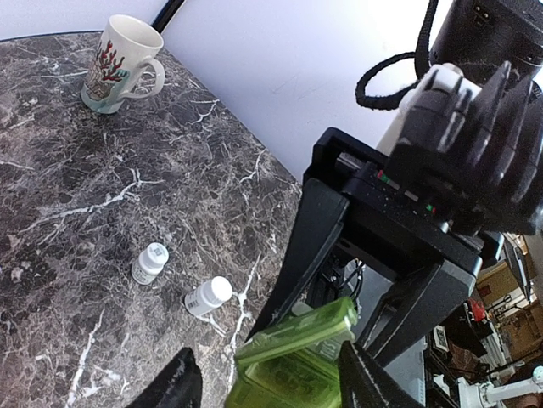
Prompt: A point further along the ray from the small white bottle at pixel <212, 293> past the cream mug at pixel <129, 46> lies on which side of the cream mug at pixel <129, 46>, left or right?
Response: Left.

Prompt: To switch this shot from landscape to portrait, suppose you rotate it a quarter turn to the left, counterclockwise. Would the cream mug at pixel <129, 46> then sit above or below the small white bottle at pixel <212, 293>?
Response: Below.

